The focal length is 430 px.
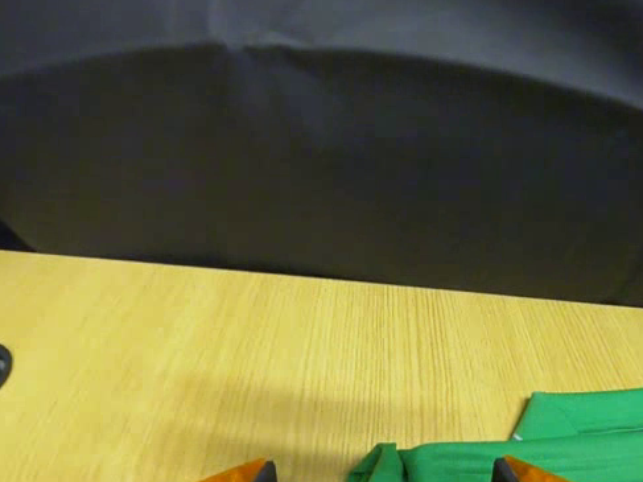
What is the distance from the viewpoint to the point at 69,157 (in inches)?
10.55

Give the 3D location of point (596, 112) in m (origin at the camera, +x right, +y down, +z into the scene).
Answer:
(0.158, -0.096, 0.206)

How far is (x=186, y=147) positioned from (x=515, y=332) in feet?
0.85

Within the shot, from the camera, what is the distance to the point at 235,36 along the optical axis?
217mm

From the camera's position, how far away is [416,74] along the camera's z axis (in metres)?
0.22

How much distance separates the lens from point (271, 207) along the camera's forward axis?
27.8 cm

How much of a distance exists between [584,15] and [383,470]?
0.30m

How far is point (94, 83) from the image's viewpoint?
0.24 meters

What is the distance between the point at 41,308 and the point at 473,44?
0.34 metres

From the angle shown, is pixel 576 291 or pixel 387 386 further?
pixel 576 291

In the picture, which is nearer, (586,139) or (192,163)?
(586,139)

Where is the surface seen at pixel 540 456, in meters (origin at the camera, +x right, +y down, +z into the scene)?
(0.105, 0.118, 0.161)

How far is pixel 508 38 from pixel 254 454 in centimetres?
28.1

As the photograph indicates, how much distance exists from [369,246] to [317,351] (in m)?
0.09

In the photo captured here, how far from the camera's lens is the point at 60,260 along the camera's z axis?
318 mm

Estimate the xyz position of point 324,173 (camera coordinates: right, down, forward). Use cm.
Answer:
(0.1, -4.7, 26.0)

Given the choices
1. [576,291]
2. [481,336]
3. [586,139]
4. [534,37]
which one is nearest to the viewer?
[534,37]

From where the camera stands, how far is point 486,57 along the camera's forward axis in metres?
0.20

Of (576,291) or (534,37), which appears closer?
(534,37)

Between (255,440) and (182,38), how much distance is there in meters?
0.26

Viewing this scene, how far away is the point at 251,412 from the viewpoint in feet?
0.65

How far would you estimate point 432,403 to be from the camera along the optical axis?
206 millimetres

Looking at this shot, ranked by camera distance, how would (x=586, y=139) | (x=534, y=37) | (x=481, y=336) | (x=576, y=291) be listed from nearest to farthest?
(x=534, y=37) < (x=586, y=139) < (x=481, y=336) < (x=576, y=291)
